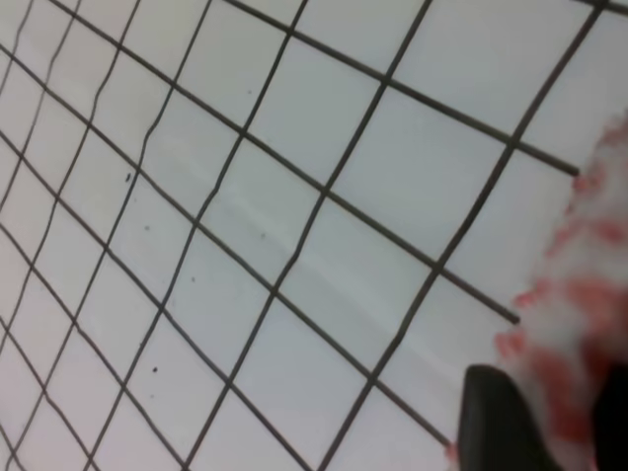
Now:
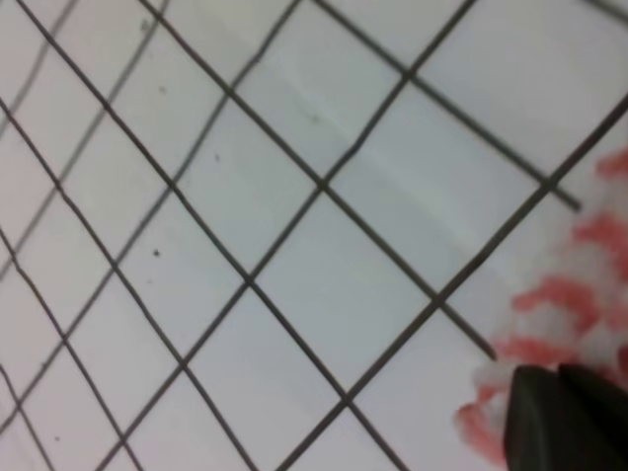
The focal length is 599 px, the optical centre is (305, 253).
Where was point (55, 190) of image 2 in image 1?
[72, 326]
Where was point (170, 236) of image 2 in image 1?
[164, 353]
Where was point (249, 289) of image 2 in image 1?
[230, 391]
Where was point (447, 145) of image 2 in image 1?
[363, 245]
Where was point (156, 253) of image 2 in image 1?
[155, 369]
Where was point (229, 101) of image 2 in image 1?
[196, 231]
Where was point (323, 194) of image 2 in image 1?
[275, 299]
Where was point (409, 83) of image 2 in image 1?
[326, 198]
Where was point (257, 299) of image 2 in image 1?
[237, 399]
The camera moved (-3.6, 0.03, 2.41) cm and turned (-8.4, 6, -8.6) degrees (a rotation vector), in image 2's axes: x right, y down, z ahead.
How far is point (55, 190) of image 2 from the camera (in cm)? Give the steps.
Match in image 1: (72, 326)
Lens distortion: small
Corrected for the turn = (72, 326) rotated by (8.4, -6, 8.6) degrees = (-5, 197)
Disparity in x = -5 - 55 = -60 px
Pixels from centre = -5 - 305 = -310 px
Depth = (focal length * move right - pixels from centre * move ahead) / disparity = (599 * (-3.6) - (-310) * 2.41) / (-60) = (-2156.4 - (-747.1)) / (-60) = -1409.3 / (-60) = 23.5 cm
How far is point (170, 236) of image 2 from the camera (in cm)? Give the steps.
Match in image 1: (164, 353)
Lens distortion: small
Corrected for the turn = (164, 353) rotated by (8.4, -6, 8.6) degrees = (91, 239)
Disparity in x = 91 - 170 = -79 px
Pixels from centre = 91 - 305 = -214 px
Depth = (focal length * move right - pixels from centre * move ahead) / disparity = (599 * (-3.6) - (-214) * 2.41) / (-79) = (-2156.4 - (-515.74)) / (-79) = -1640.66 / (-79) = 20.8 cm
